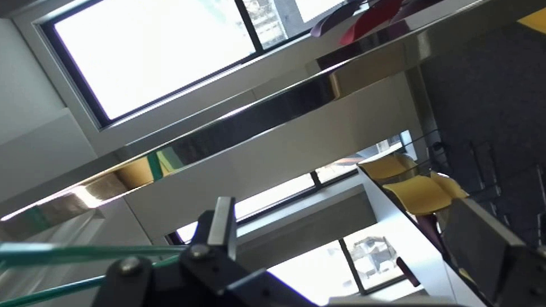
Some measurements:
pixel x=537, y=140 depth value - 216 cm
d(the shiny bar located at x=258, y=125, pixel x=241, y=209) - 384 cm
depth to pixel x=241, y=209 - 404 cm
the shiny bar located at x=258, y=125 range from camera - 27 cm
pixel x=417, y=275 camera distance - 286 cm
